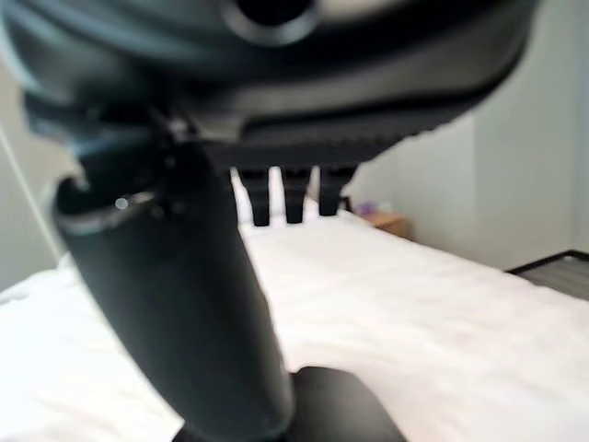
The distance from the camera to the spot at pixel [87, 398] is 43.0 cm.
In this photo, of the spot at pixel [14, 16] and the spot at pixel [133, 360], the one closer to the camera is the spot at pixel [14, 16].
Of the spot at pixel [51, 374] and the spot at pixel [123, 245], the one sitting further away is the spot at pixel [51, 374].
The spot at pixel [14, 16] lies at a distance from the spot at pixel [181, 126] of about 2.7 cm.
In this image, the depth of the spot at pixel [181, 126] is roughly 5.3 cm.
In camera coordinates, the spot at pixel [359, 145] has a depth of 6.6 cm.
